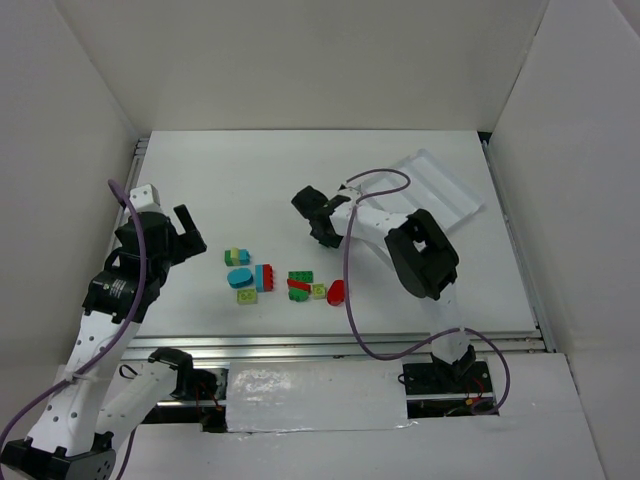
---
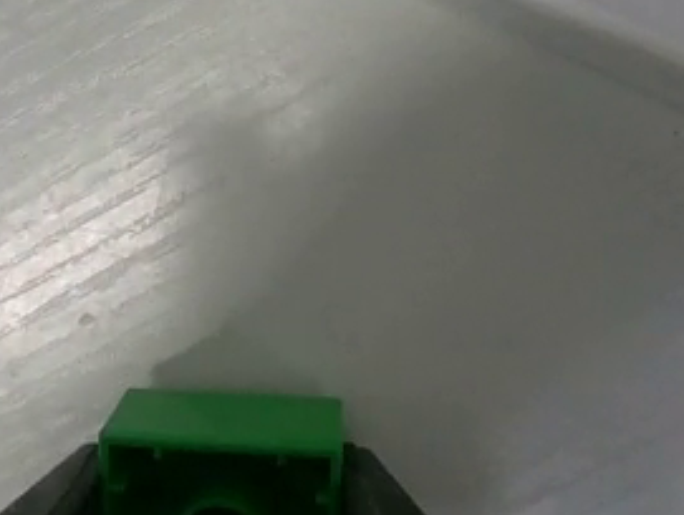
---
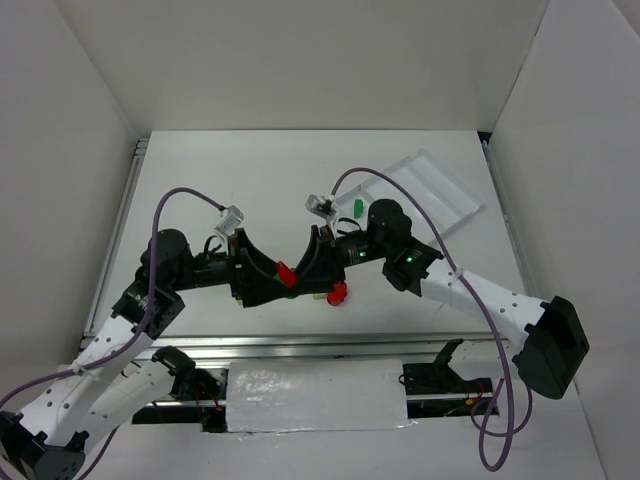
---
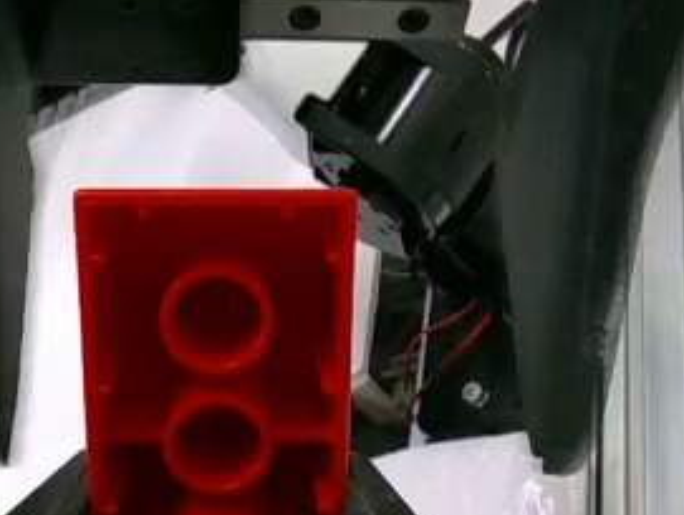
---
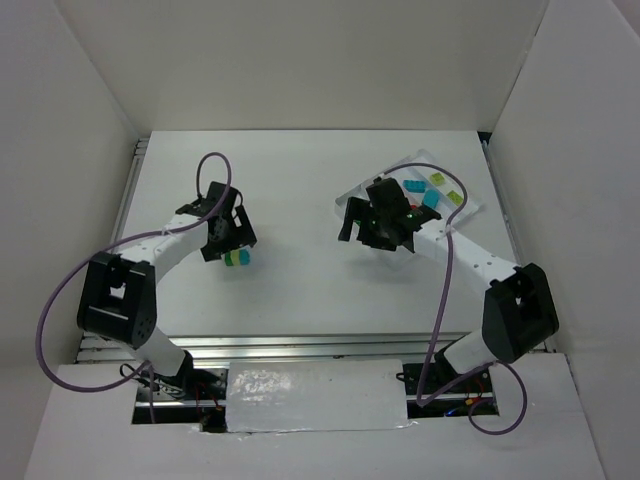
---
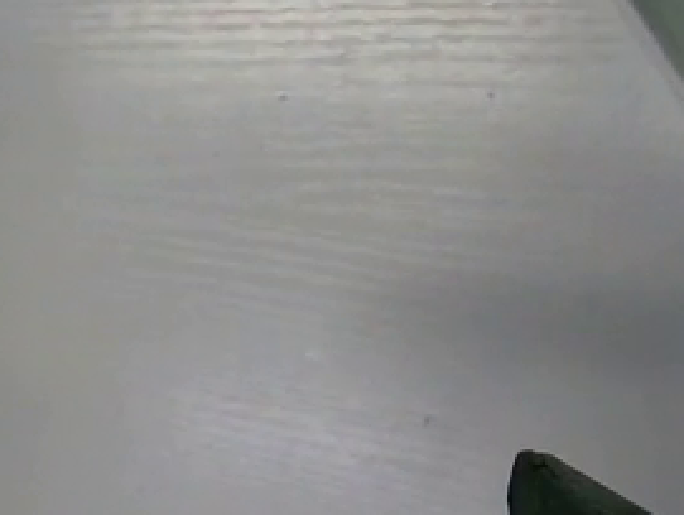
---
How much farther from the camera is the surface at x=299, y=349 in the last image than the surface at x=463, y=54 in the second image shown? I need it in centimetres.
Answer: 12.6 centimeters
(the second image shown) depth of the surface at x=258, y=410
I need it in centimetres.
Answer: 13.8 centimeters
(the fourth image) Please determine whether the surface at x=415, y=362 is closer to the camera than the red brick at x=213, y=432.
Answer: no
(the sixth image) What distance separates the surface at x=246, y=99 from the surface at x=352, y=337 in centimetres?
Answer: 6.6 centimeters
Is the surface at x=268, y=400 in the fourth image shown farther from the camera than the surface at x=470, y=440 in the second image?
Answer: no
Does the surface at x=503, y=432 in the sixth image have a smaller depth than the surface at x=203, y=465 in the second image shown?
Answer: no
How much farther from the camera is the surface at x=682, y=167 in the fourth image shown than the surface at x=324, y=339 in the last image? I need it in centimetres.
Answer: 24.6 centimeters
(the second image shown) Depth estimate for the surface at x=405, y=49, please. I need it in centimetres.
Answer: 13.6 centimeters
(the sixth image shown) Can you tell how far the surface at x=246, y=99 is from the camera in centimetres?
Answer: 25.3 centimeters
